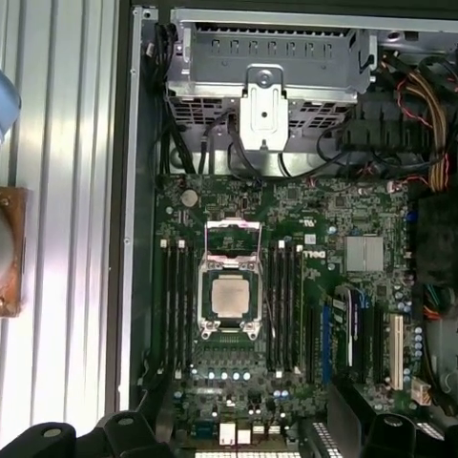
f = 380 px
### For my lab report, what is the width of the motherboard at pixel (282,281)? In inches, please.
Around 12.1 in, I'd say.

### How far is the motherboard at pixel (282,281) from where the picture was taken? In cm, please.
Around 44.8 cm.

